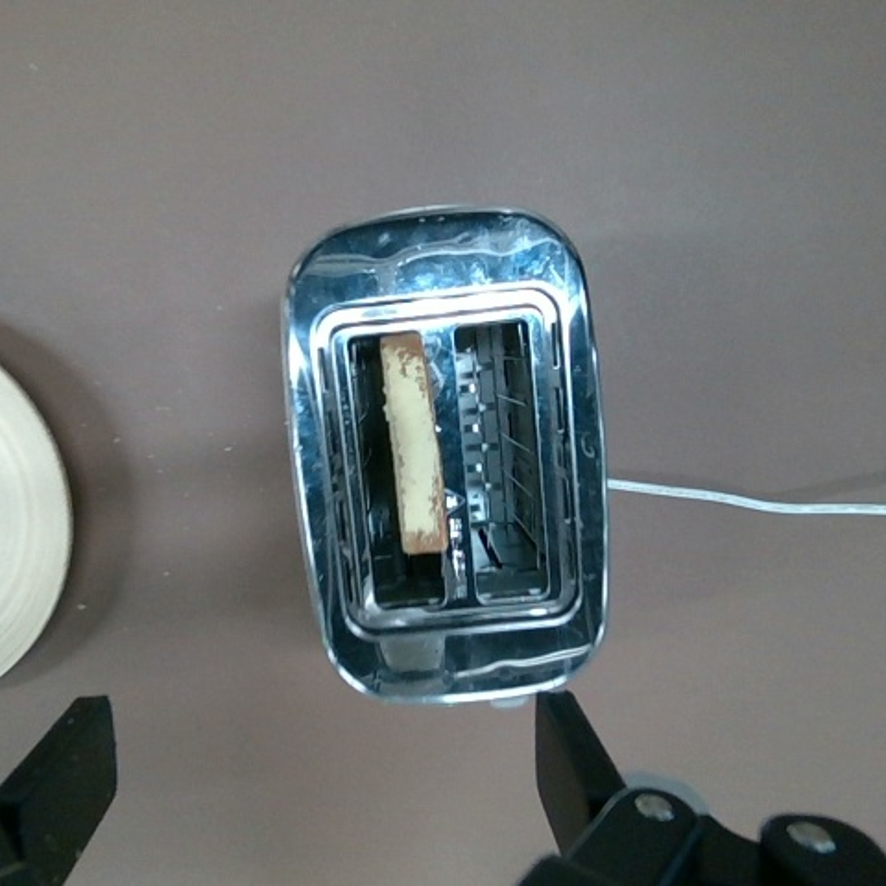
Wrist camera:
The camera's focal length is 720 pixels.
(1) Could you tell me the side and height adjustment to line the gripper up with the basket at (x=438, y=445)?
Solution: Not in the image
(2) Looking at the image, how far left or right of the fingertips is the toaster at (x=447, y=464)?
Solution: 49 millimeters to the right
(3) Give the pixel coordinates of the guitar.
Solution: Guitar not found
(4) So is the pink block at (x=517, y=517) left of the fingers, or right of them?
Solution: Not in this picture
